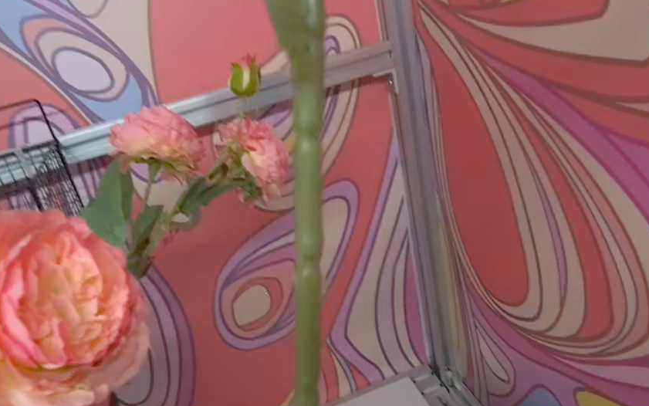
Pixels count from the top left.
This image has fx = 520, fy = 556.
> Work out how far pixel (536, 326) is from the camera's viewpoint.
54.4 cm
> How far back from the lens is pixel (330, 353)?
78.4 cm
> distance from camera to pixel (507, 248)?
55.4 cm
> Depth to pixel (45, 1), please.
58.3 cm
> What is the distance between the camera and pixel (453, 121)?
59.8 cm
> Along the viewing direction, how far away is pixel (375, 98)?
69.5 cm
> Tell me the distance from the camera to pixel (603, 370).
45.0 cm
